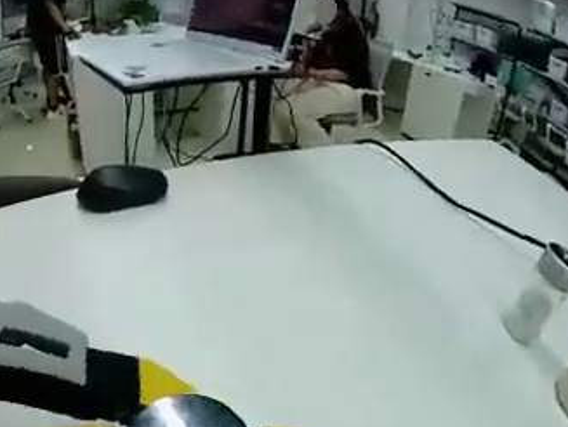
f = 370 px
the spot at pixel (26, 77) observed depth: 3.163 m
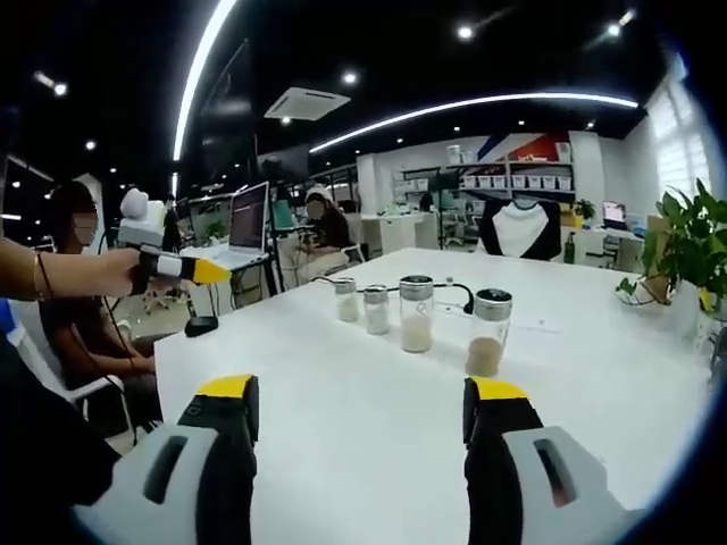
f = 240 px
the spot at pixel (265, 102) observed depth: 2.448 m
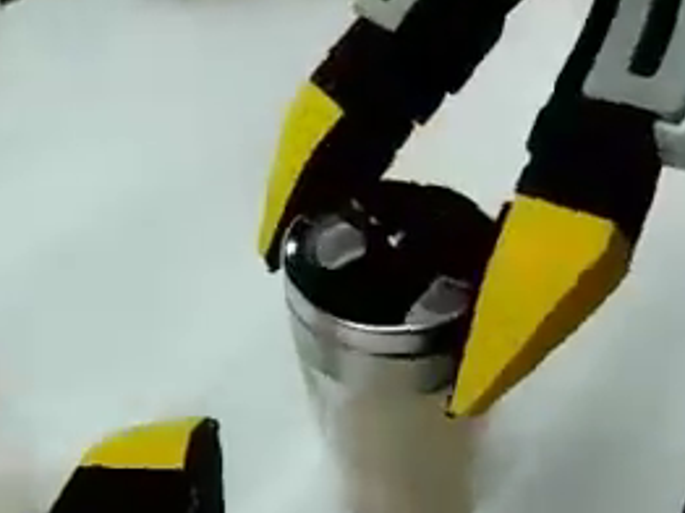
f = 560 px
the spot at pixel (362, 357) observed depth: 0.115 m
